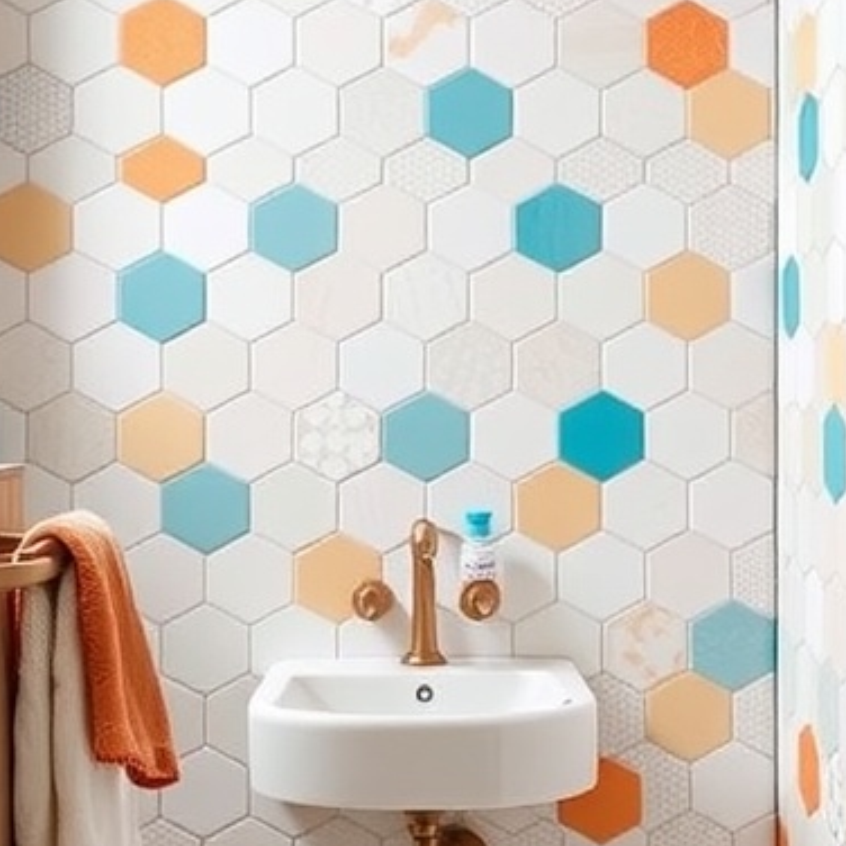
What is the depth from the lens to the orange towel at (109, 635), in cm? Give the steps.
Edges: (58, 514), (158, 791)
Actual size parallel to the image plane ~ 29.4 cm
Size in the image = sqrt((158 - 58)**2 + (791 - 514)**2) = 294 px
Focal length ~ 1850 px
Depth = focal length * actual size / size in the image = 1850 * 29.4 / 294 = 185.0 cm
